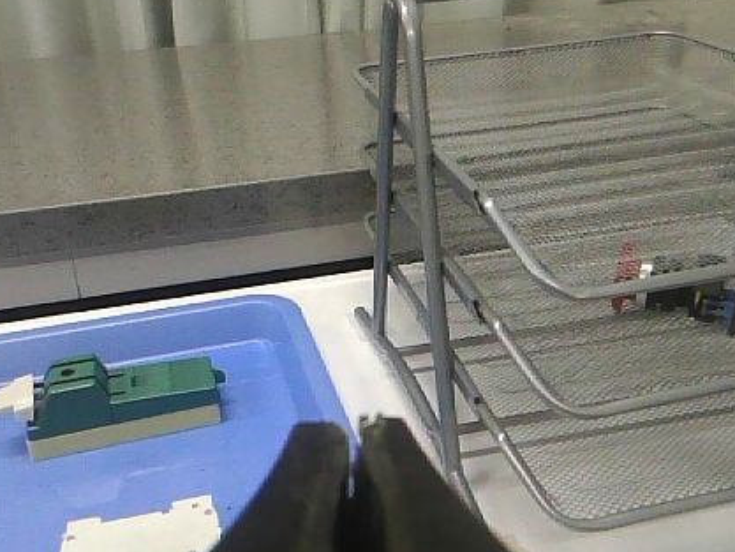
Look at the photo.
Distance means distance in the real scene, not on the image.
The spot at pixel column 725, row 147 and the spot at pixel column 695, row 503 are 0.253m apart.
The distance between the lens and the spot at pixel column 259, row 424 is 0.565m.
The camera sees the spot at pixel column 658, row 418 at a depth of 0.531m.
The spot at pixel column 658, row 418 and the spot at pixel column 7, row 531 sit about 0.384m from each other.
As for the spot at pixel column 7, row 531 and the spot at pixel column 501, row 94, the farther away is the spot at pixel column 501, row 94.
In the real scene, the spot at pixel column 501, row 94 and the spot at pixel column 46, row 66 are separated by 0.756m, point to point.
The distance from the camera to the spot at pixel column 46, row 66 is 1.181m.
